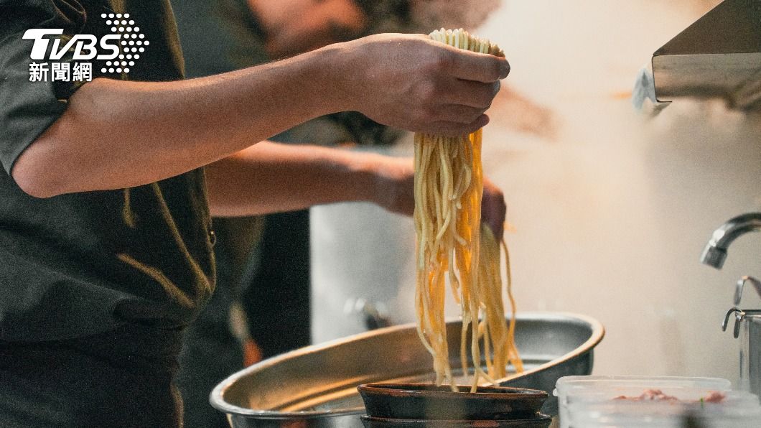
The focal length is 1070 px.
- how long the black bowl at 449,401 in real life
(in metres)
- 0.131 metres
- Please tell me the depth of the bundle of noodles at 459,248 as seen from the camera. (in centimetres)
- 89.7 centimetres
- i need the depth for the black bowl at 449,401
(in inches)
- 31.1 inches
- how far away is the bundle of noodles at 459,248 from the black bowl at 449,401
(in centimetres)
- 15.4 centimetres
